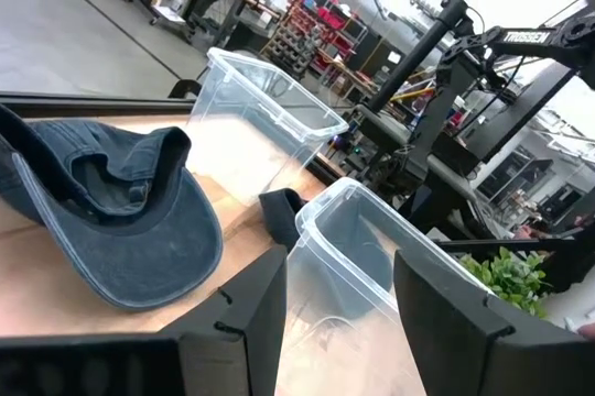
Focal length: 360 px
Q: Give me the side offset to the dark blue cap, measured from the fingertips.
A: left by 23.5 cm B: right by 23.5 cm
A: A
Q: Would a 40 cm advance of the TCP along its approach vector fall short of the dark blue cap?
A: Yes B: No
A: B
